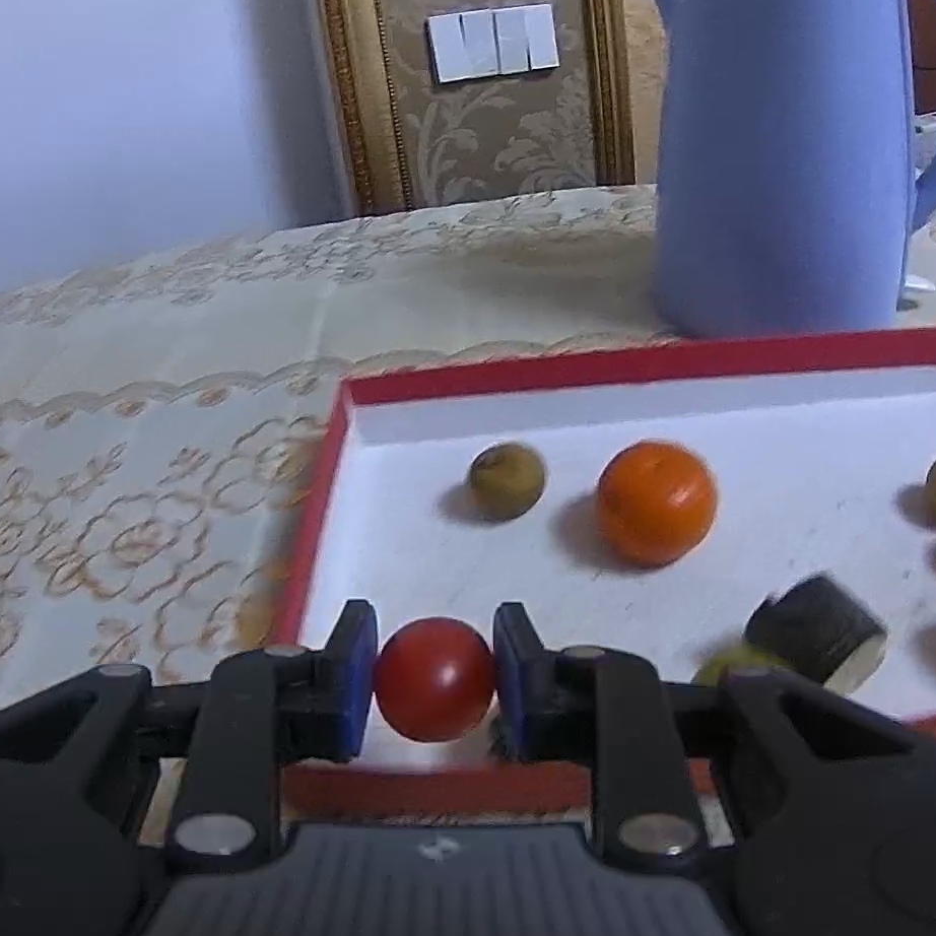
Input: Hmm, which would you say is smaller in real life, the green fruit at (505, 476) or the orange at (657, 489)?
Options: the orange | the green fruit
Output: the green fruit
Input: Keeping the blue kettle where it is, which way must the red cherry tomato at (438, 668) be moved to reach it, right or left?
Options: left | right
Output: right
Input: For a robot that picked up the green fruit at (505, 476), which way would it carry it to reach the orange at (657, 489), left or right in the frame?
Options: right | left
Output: right
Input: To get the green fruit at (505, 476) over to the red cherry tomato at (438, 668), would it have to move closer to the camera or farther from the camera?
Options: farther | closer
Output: closer
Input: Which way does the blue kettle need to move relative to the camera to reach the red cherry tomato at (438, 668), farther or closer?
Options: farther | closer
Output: closer
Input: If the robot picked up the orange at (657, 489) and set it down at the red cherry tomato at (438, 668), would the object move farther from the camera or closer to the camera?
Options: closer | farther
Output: closer
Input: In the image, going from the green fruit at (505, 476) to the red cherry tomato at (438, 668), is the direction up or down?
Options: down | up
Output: down
